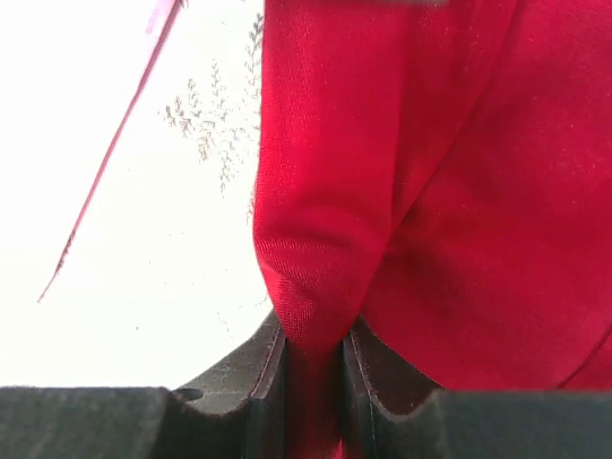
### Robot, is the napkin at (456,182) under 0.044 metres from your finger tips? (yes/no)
No

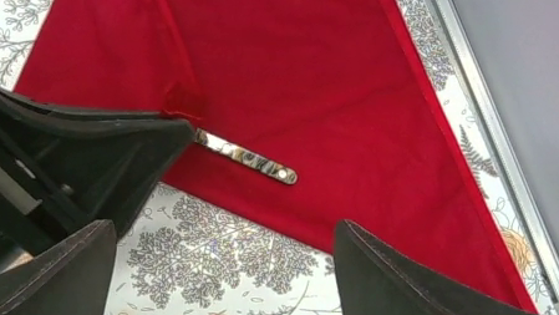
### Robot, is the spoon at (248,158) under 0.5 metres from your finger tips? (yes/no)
Yes

